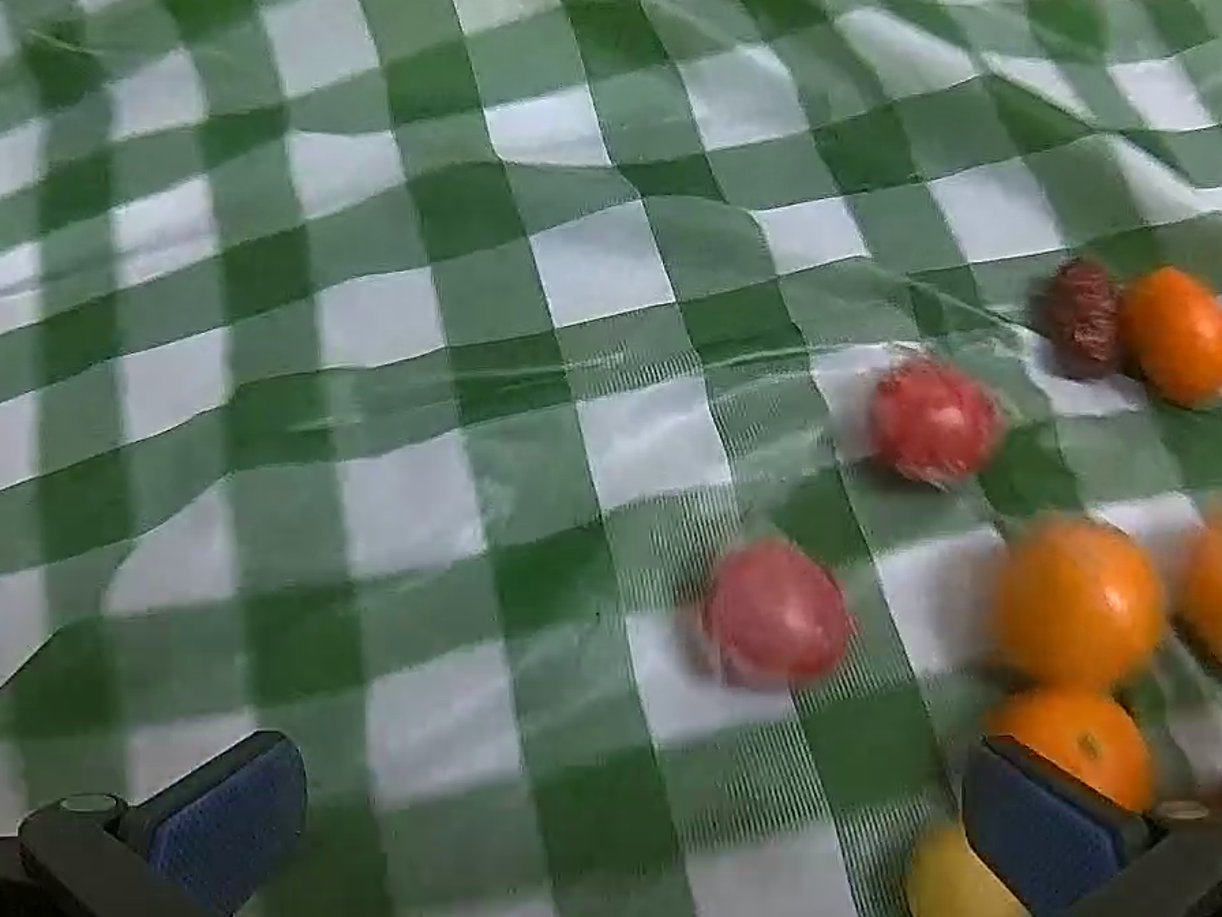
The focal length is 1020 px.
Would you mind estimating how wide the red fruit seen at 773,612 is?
3.1 cm
